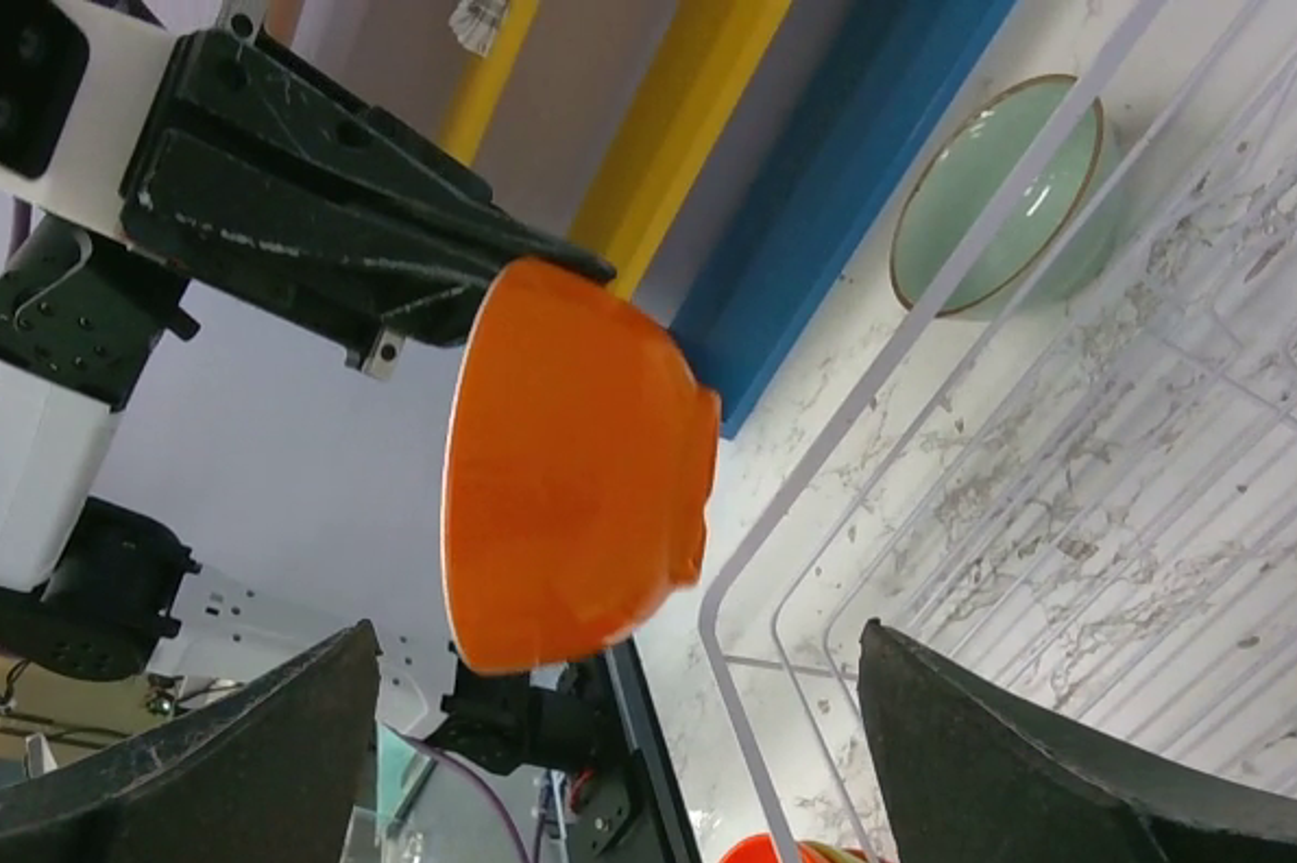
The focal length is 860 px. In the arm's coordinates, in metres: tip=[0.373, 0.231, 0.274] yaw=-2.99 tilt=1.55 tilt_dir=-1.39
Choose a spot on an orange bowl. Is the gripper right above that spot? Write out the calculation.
Orange bowl: at (585, 426)
Going straight down, the gripper lands: right of the picture
Error right in the picture ≈ -0.013 m
Error up in the picture ≈ 0.065 m
Picture right, in the arm's axes = (cos(yaw), sin(yaw)) = (cos(-2.99), sin(-2.99)) = (-0.989, -0.151)
Picture up, in the arm's axes = (-sin(yaw), cos(yaw)) = (0.151, -0.989)
Move = error right · picture right + error up · picture up = -0.013 · (-0.989, -0.151) + 0.065 · (0.151, -0.989) = (0.023, -0.062) m
New position = tip + move = (0.373, 0.231) + (0.023, -0.062) = (0.396, 0.169) m
Distance to move = √(0.023² + (-0.062)²) = 0.066 m
Lined up (within 0.02 m)? 0.066 ≥ 0.02, so no
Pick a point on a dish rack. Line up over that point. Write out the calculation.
Dish rack: at (1075, 491)
Going straight down, the gripper lands: right of the picture
Error right in the picture ≈ -0.024 m
Error up in the picture ≈ 0.175 m
Picture right, in the arm's axes = (cos(yaw), sin(yaw)) = (cos(-2.99), sin(-2.99)) = (-0.989, -0.151)
Picture up, in the arm's axes = (-sin(yaw), cos(yaw)) = (0.151, -0.989)
Move = error right · picture right + error up · picture up = -0.024 · (-0.989, -0.151) + 0.175 · (0.151, -0.989) = (0.050, -0.169) m
New position = tip + move = (0.373, 0.231) + (0.050, -0.169) = (0.423, 0.062) m
Distance to move = √(0.050² + (-0.169)²) = 0.176 m
Lined up to begin with (within 0.02 m)? 0.176 ≥ 0.02, so no
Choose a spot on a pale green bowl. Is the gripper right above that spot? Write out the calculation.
Pale green bowl: at (968, 168)
Going straight down, the gripper lands: right of the picture
Error right in the picture ≈ 0.013 m, ignoring height (the point only appears left of the landing spot because of the viewpoint)
Error up in the picture ≈ 0.350 m
Picture right, in the arm's axes = (cos(yaw), sin(yaw)) = (cos(-2.99), sin(-2.99)) = (-0.989, -0.151)
Picture up, in the arm's axes = (-sin(yaw), cos(yaw)) = (0.151, -0.989)
Move = error right · picture right + error up · picture up = 0.013 · (-0.989, -0.151) + 0.350 · (0.151, -0.989) = (0.040, -0.348) m
New position = tip + move = (0.373, 0.231) + (0.040, -0.348) = (0.413, -0.117) m
Distance to move = √(0.040² + (-0.348)²) = 0.350 m
Lined up (within 0.02 m)? 0.350 ≥ 0.02, so no
